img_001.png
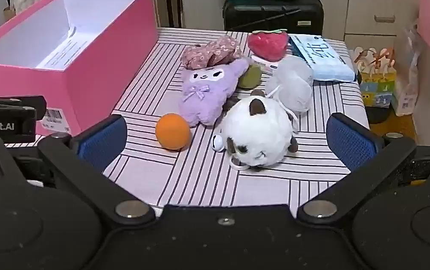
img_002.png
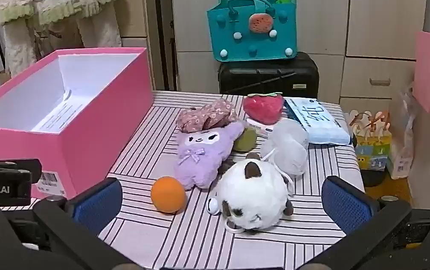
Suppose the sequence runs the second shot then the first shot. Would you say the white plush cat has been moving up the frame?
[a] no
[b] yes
b
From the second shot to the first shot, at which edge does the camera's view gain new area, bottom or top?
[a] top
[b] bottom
b
